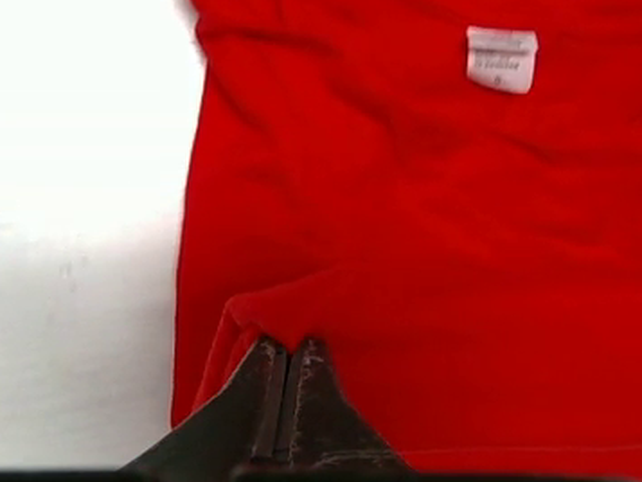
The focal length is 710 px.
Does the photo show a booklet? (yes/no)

No.

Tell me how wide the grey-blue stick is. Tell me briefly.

I can't find the grey-blue stick in this picture.

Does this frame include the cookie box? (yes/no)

No.

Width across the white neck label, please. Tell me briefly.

The white neck label: about 2.8 cm.

